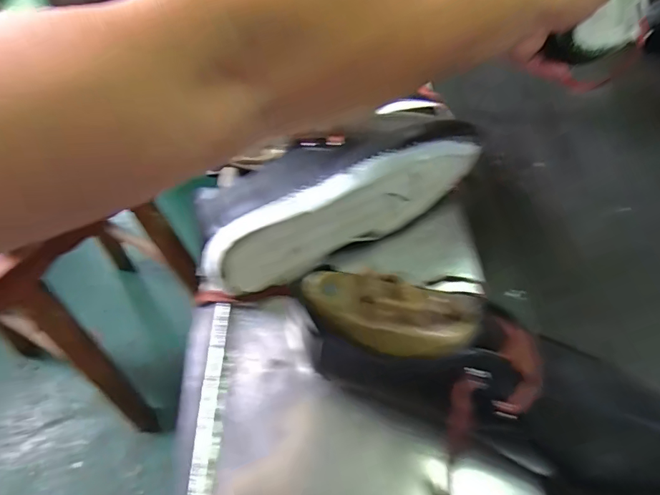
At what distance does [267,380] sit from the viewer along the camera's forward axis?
0.338 metres

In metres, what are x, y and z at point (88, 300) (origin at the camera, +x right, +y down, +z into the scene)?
(-0.649, 0.141, 1.200)

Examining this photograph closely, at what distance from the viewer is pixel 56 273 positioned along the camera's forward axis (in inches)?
46.87

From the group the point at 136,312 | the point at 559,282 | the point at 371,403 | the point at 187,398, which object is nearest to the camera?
the point at 371,403

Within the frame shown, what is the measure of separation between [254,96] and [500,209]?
376 mm

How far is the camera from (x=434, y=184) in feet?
1.297

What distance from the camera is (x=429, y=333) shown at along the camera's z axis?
25.5 centimetres

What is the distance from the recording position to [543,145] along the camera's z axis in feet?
2.020

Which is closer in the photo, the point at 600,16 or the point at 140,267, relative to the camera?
the point at 600,16

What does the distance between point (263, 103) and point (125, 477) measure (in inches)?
38.09

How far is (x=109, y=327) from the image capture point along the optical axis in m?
1.199

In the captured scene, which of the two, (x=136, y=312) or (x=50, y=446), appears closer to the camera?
(x=50, y=446)

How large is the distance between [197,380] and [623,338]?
0.376 metres

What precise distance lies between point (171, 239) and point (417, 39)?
0.719 m

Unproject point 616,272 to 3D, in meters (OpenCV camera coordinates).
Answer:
(0.285, 0.024, 0.430)

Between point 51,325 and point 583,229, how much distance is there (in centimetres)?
78.0

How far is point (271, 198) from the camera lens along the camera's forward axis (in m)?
0.347

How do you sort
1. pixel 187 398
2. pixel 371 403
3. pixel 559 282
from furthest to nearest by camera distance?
1. pixel 559 282
2. pixel 187 398
3. pixel 371 403

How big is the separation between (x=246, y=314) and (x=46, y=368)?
2.966 ft

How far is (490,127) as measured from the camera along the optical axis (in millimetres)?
600

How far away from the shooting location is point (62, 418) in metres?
0.993

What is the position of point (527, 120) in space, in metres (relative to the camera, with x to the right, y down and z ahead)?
(0.277, -0.178, 0.604)
